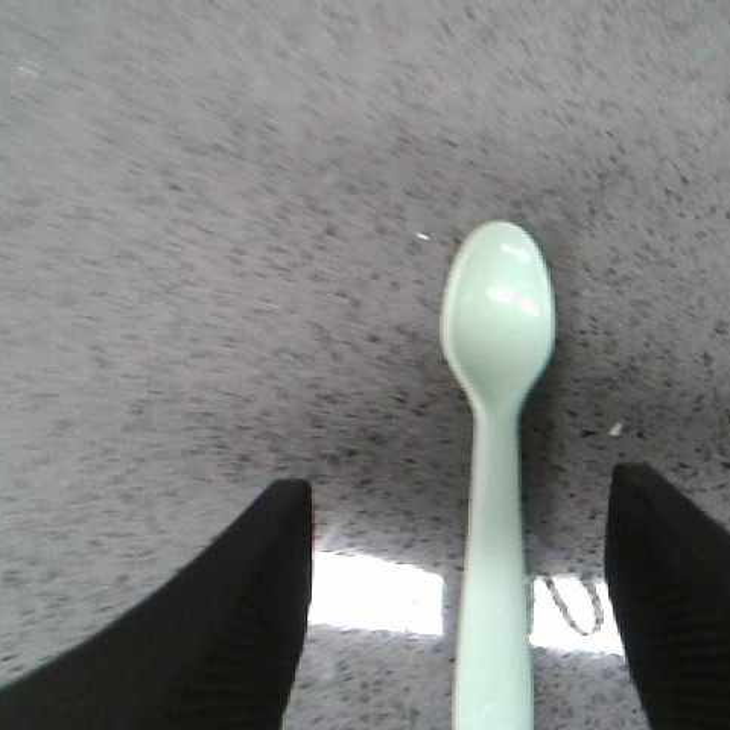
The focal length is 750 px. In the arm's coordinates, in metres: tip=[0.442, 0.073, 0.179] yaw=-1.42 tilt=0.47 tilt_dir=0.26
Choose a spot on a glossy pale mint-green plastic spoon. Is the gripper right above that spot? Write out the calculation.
Glossy pale mint-green plastic spoon: pixel (498, 303)
Spot straight below the gripper: (464, 463)
Offset right in the picture ~ 0.009 m
Offset up in the picture ~ 0.049 m
Picture right, in the arm's axes = (cos(yaw), sin(yaw)) = (cos(-1.42), sin(-1.42)) = (0.150, -0.989)
Picture up, in the arm's axes = (-sin(yaw), cos(yaw)) = (0.989, 0.150)
Move = offset right * picture right + offset up * picture up = 0.009 * (0.150, -0.989) + 0.049 * (0.989, 0.150) = (0.050, -0.002) m
New position = tip + move = (0.442, 0.073) + (0.050, -0.002) = (0.492, 0.071) m
Length of the move = sqrt(0.050**2 + (-0.002)**2) = 0.050 m
Lined up (within 0.02 m)? 0.050 >= 0.02, so no
